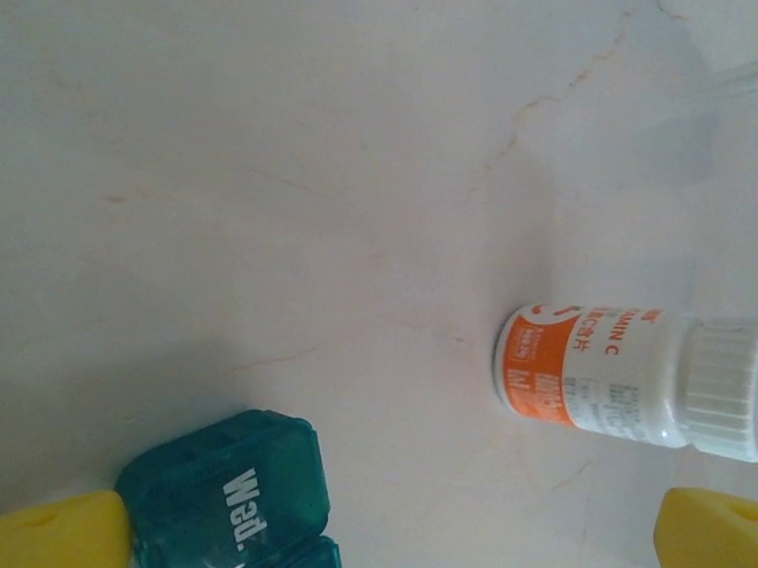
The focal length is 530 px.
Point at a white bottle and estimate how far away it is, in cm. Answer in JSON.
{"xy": [636, 382], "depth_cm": 15.6}
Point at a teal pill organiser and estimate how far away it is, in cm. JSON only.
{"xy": [226, 516], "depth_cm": 10.2}
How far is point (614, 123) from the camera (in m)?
0.250
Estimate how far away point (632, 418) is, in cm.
16.0
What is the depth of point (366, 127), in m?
0.148
